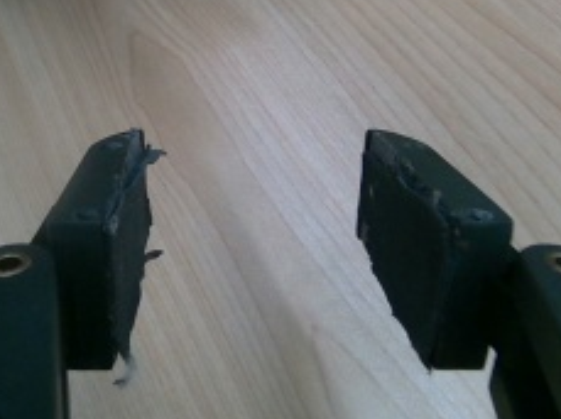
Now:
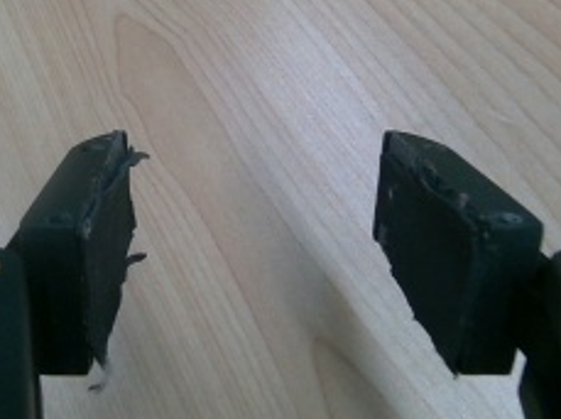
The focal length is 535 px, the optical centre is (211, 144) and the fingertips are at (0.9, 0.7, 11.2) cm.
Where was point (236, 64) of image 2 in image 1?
[241, 81]
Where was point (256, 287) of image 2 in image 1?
[258, 280]
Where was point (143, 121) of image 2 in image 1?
[155, 127]
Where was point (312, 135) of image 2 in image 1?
[311, 146]
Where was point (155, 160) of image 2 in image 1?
[166, 162]
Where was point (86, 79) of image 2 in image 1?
[101, 87]
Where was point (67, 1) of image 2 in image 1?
[84, 17]
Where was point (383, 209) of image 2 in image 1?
[365, 207]
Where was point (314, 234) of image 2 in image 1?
[313, 233]
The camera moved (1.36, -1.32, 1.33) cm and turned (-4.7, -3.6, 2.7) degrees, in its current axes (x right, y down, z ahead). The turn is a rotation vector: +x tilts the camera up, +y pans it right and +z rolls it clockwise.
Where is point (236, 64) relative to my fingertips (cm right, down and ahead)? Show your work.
Match in image 1: (241, 81)
Lens distortion: small
With the camera's turn undone = (241, 81) rotated by (4.7, 3.6, -2.7) degrees = (271, 33)
Disparity in x = 271 - 236 = 35 px
Pixels from centre = 271 - 211 = 60 px
Depth = (focal length * move right - pixels from centre * move ahead) / disparity = (535 * 1.36 - 60 * 1.33) / 35 = (727.6 - 79.8) / 35 = 647.8 / 35 = 18.5 cm
Right of the camera = (x - centre x) * depth / focal length = (236 - 211) * 18.5 / 535 = 0.9 cm
Down from the camera = (y - centre y) * depth / focal length = (64 - 144) * 18.5 / 535 = -2.8 cm
From the fingertips = (right, down, depth) - fingertips = (0.9, -2.8, 18.5) - (0.9, 0.7, 11.2) = (0.0, -3.5, 7.3) cm
Between the fingers? no
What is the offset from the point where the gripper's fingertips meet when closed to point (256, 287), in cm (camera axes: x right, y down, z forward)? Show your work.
Match in image 1: (258, 280)
Lens distortion: small
With the camera's turn undone = (258, 280) rotated by (4.7, 3.6, -2.7) degrees = (296, 232)
Disparity in y = 232 - 287 = -55 px
Pixels from centre = 232 - 144 = 88 px
Depth = (focal length * move down - pixels from centre * move ahead) / disparity = (535 * (-1.32) - 88 * 1.33) / (-55) = (-706.2 - 117.04) / (-55) = -823.24 / (-55) = 15.0 cm
Right of the camera = (x - centre x) * depth / focal length = (256 - 211) * 15.0 / 535 = 1.3 cm
Down from the camera = (y - centre y) * depth / focal length = (287 - 144) * 15.0 / 535 = 4.0 cm
From the fingertips = (right, down, depth) - fingertips = (1.3, 4.0, 15.0) - (0.9, 0.7, 11.2) = (0.4, 3.3, 3.8) cm
Between the fingers? no
